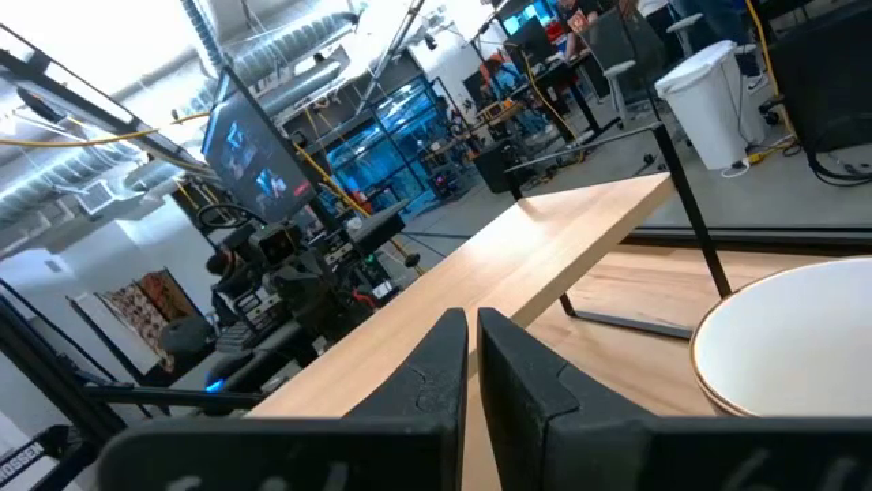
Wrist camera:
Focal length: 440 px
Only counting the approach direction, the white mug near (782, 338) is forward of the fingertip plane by 2.9 in.
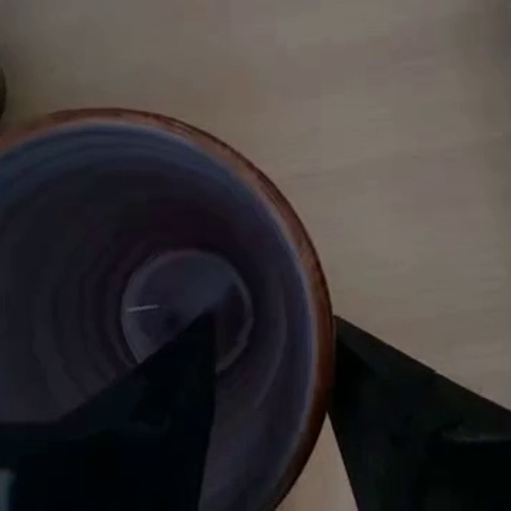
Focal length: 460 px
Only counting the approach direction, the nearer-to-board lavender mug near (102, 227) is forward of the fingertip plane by 1.0 in.
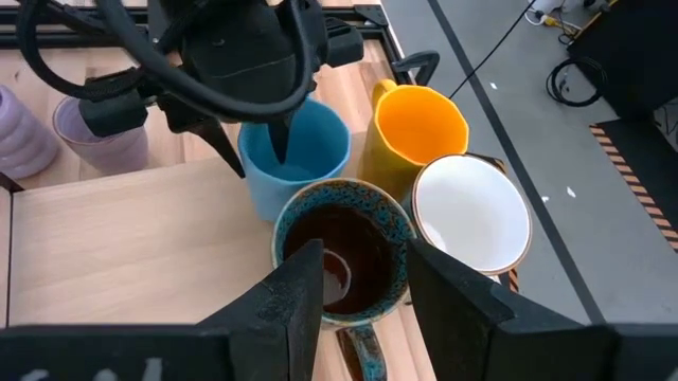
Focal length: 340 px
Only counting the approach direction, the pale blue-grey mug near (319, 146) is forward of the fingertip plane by 8.7 in.
